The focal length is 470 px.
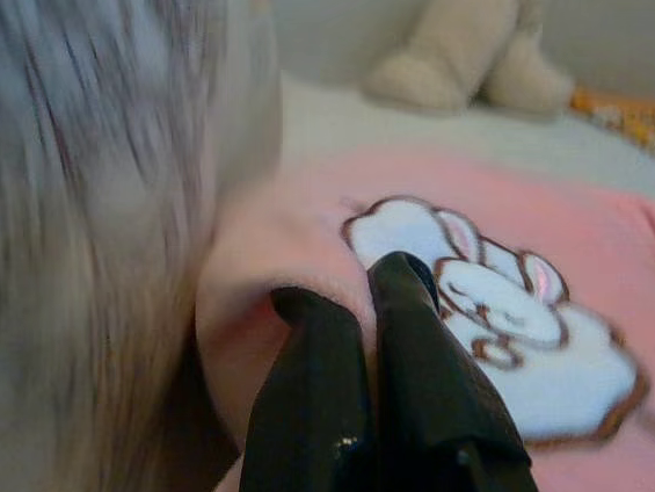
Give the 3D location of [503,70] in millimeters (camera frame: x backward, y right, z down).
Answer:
(-969, 365, -363)

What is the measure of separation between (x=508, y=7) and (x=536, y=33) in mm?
97

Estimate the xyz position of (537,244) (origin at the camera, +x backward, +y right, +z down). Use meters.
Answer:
(-0.166, 0.074, -0.001)

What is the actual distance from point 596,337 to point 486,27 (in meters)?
0.938

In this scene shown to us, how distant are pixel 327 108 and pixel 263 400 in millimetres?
813

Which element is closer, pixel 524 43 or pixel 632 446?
pixel 632 446

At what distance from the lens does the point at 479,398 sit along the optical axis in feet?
0.206

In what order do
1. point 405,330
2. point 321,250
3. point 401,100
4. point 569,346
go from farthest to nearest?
1. point 401,100
2. point 569,346
3. point 321,250
4. point 405,330

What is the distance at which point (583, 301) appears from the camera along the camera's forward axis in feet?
0.485

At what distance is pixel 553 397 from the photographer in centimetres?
9.9

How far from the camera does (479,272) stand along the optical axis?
0.482 feet

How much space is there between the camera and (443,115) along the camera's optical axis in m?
0.916

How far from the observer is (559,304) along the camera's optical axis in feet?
0.470

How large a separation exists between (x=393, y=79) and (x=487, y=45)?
204 mm

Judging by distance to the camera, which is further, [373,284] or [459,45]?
[459,45]

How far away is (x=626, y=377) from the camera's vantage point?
0.375 ft

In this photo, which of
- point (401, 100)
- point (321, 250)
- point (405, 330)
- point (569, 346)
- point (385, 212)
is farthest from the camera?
point (401, 100)

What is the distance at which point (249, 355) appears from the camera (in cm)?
9.9

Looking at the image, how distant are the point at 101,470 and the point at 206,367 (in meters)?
0.036

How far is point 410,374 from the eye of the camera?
6.5 cm

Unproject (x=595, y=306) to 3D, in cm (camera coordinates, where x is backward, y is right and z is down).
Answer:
(-14.6, 8.3, 1.9)

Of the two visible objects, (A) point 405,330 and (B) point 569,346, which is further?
(B) point 569,346
